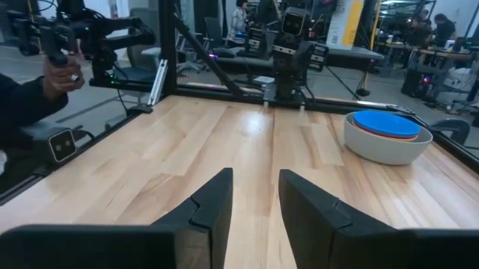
left or right of the jaws: the grey outer bowl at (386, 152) Answer: Right.
How far ahead of the fingertips, in the direction they point, is the grey outer bowl? Round it. Answer: 31 centimeters.
